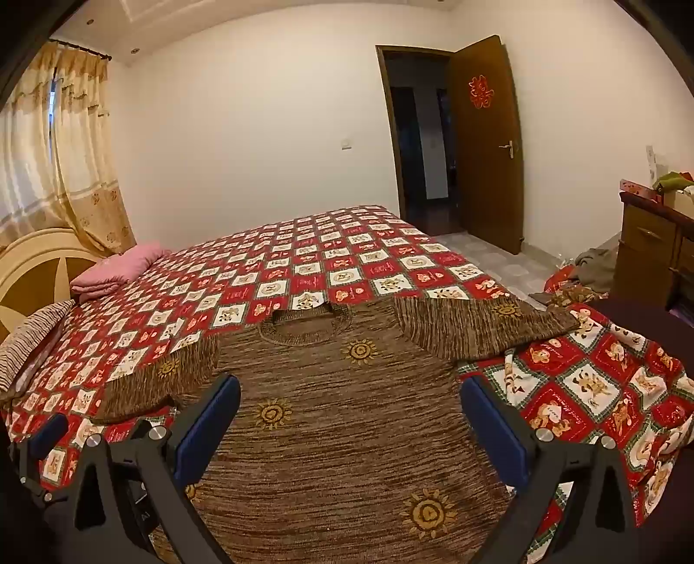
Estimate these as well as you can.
Looking through the camera, pixel (157, 111) is about 1.4 m away.
Pixel (360, 422) lies at roughly 0.3 m from the camera.
From the lens, pixel (258, 177) is about 2.0 m away.
Of pixel (433, 475) and pixel (444, 187), the one with the larger depth is pixel (444, 187).
Relative to the camera, pixel (431, 90) sits at a depth of 3.1 m.
The range from the camera to pixel (566, 283) is 1.2 m.
